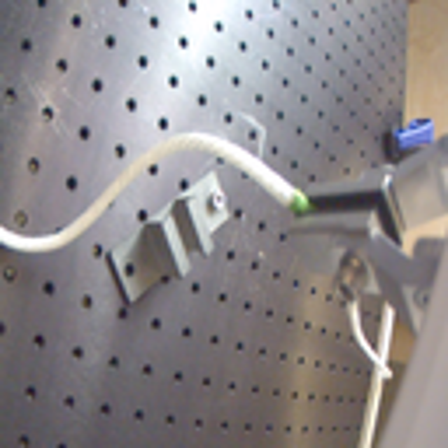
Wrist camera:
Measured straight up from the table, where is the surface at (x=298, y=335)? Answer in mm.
0 millimetres.
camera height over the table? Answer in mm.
221 millimetres.
